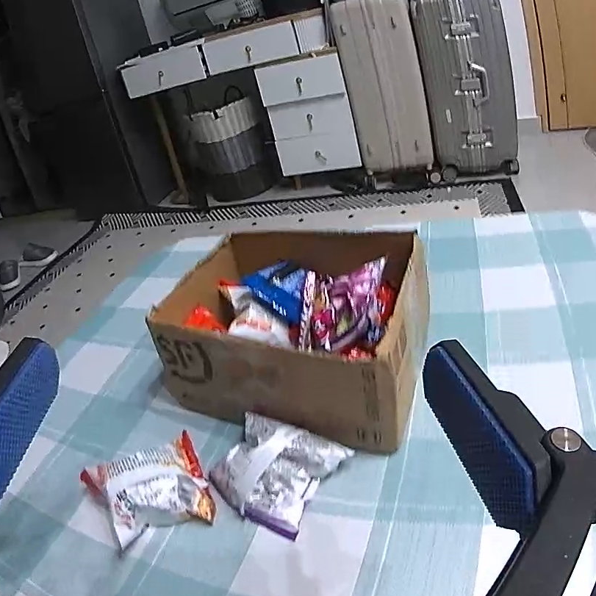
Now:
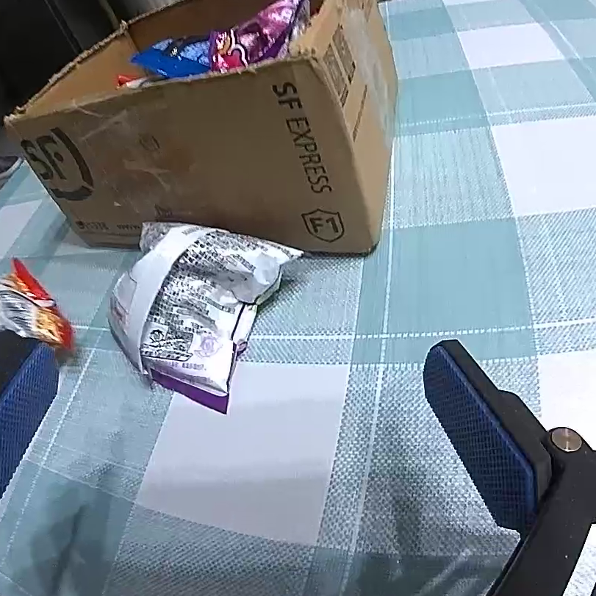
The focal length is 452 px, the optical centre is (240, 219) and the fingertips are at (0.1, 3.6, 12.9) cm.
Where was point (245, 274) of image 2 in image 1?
[318, 463]
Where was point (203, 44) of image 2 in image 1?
[296, 277]
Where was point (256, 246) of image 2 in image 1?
[328, 447]
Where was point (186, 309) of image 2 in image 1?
[278, 478]
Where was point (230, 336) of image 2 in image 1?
[301, 496]
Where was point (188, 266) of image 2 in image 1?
[285, 455]
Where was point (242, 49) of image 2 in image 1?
[333, 311]
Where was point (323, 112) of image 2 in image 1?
[386, 384]
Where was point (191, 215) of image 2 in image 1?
[281, 415]
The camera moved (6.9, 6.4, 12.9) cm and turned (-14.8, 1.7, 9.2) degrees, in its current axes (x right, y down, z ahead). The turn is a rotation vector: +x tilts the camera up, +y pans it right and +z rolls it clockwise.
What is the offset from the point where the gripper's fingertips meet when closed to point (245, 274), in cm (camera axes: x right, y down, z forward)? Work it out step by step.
Same point in image 1: (318, 463)
Lens distortion: too large to triangulate
Depth ≈ 20.5 cm
Right of the camera = (x - centre x) · depth / focal length = (245 - 240) · 20.5 / 452 = 0.2 cm
Down from the camera = (y - centre y) · depth / focal length = (274 - 219) · 20.5 / 452 = 2.5 cm
From the fingertips = (right, down, depth) - fingertips = (0.2, 2.5, 20.5) - (0.1, 3.6, 12.9) = (0.1, -1.1, 7.6) cm
If I closed now, would that point be between the fingertips? no
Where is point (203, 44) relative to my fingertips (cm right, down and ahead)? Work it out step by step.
Same point in image 1: (296, 277)
Lens distortion: too large to triangulate
Depth ≈ 32.1 cm
Right of the camera ≈ -2.8 cm
Down from the camera ≈ -13.1 cm
From the fingertips = (right, down, depth) - fingertips = (-2.8, -13.1, 32.1) - (0.1, 3.6, 12.9) = (-2.9, -16.7, 19.2) cm
If I closed now, would that point be between the fingertips? no
